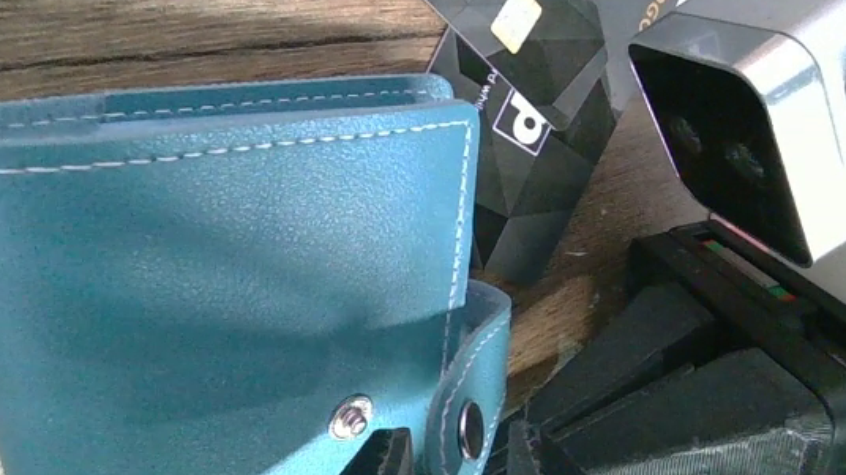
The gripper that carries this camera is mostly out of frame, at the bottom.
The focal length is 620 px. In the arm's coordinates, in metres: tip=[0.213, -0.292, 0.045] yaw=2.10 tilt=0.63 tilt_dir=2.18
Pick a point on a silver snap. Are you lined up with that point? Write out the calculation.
Silver snap: at (351, 420)
Where the gripper would land if lowered straight down: (403, 406)
Error right in the image ≈ -0.009 m
Error up in the image ≈ 0.000 m
Image right, in the arm's axes = (cos(yaw), sin(yaw)) = (cos(2.10), sin(2.10)) = (-0.505, 0.863)
Image up, in the arm's axes = (-sin(yaw), cos(yaw)) = (-0.863, -0.505)
Move = error right * image right + error up * image up = -0.009 * (-0.505, 0.863) + 0.000 * (-0.863, -0.505) = (0.005, -0.008) m
Target = tip + move = (0.213, -0.292) + (0.005, -0.008) = (0.218, -0.300) m
Distance to move = sqrt(0.005^2 + (-0.008)^2) = 0.009 m
Lined up (within 0.02 m)? 0.009 < 0.02, so yes
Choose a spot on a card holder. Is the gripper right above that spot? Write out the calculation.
Card holder: at (193, 267)
Where the gripper would land if lowered straight down: (403, 406)
Error right in the image ≈ -0.030 m
Error up in the image ≈ 0.036 m
Image right, in the arm's axes = (cos(yaw), sin(yaw)) = (cos(2.10), sin(2.10)) = (-0.505, 0.863)
Image up, in the arm's axes = (-sin(yaw), cos(yaw)) = (-0.863, -0.505)
Move = error right * image right + error up * image up = -0.030 * (-0.505, 0.863) + 0.036 * (-0.863, -0.505) = (-0.016, -0.044) m
Target = tip + move = (0.213, -0.292) + (-0.016, -0.044) = (0.197, -0.336) m
Distance to move = sqrt((-0.016)^2 + (-0.044)^2) = 0.047 m
Lined up (within 0.02 m)? 0.047 >= 0.02, so no
